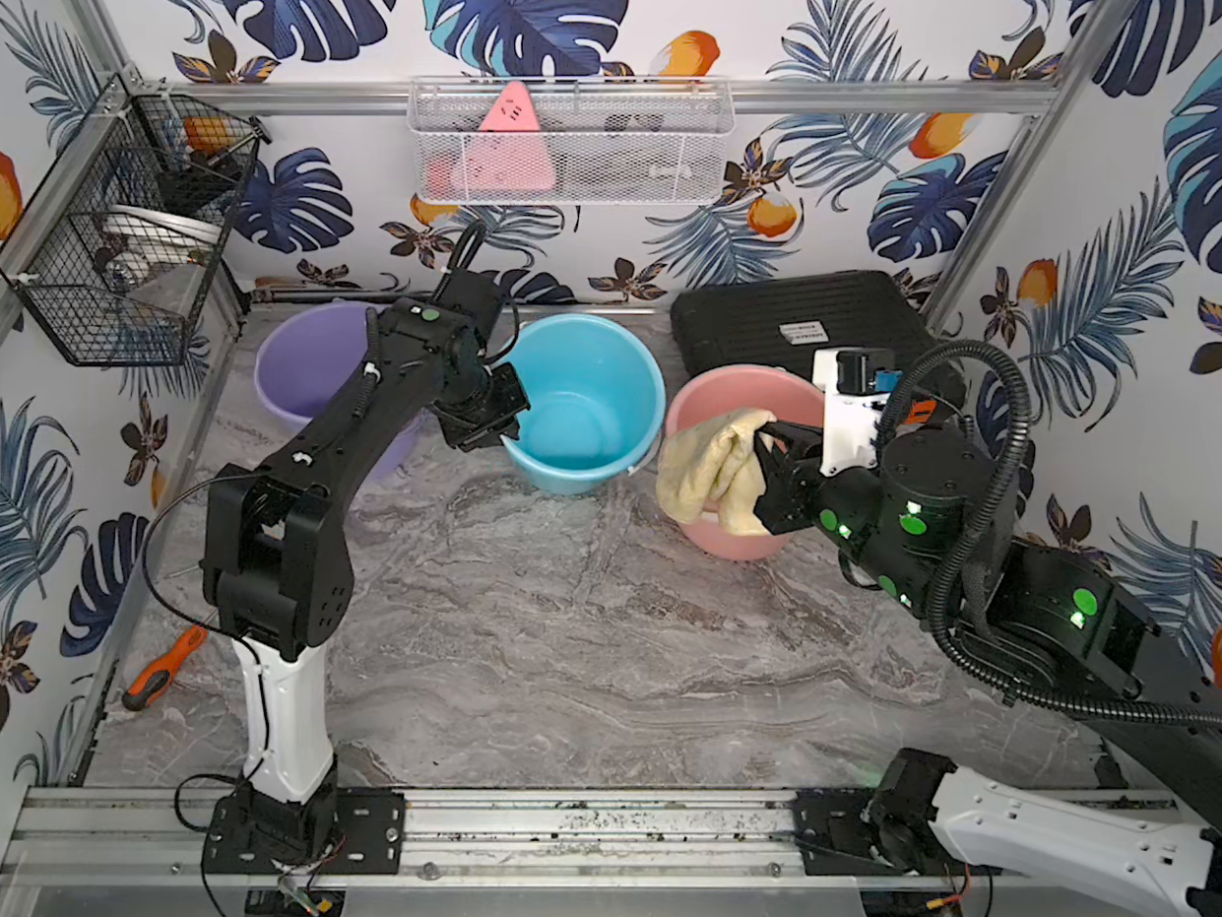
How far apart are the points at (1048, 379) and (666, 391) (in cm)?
53.8
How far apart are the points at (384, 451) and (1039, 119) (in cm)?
94.7
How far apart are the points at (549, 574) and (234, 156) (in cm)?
68.0
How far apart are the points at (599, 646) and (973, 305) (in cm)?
81.8
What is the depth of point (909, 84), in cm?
95.4
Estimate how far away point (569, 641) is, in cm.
89.1
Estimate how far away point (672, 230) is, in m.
1.145
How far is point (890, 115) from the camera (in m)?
0.995
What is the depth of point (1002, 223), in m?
1.084
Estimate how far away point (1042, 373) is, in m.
1.001
